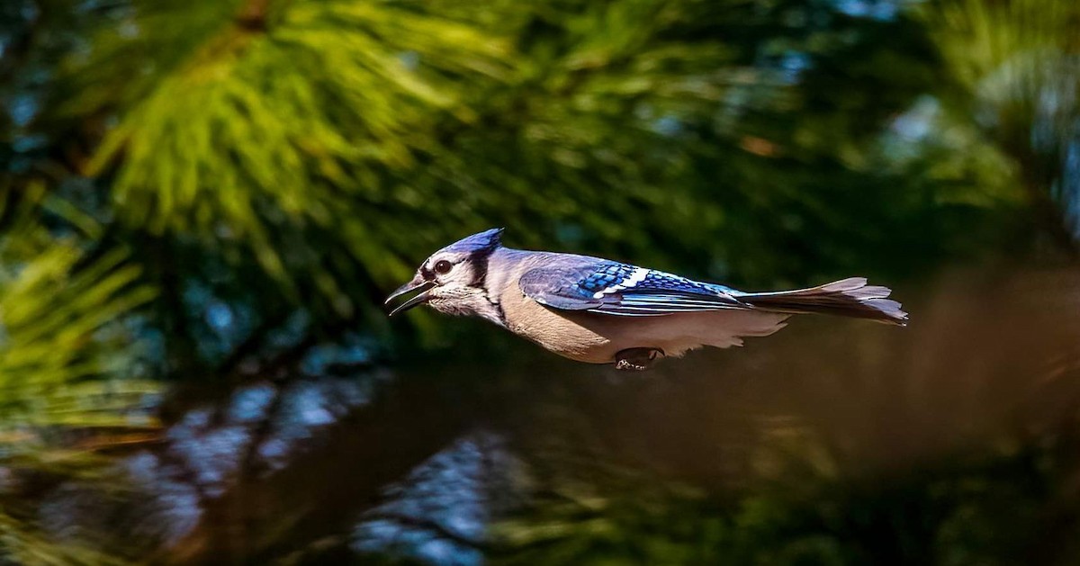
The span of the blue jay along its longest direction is 10.6 inches.
